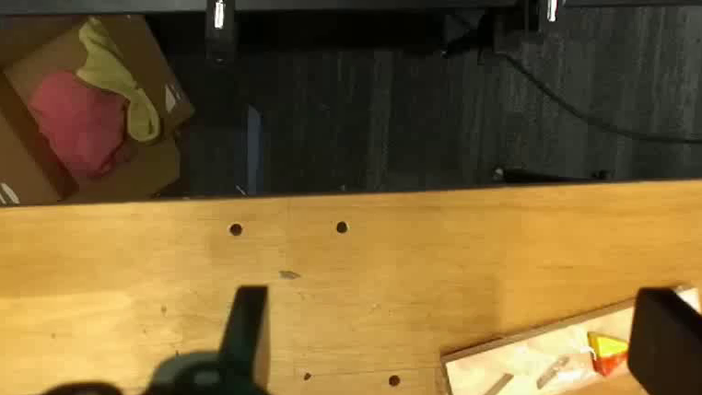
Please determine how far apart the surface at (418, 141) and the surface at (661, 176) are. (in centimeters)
The distance is about 54.8 centimeters.
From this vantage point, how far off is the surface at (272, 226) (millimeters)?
Its depth is about 508 millimeters.
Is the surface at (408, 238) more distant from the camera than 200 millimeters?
yes
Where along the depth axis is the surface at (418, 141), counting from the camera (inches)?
Somewhere near 55.0 inches.
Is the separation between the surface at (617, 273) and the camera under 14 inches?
no
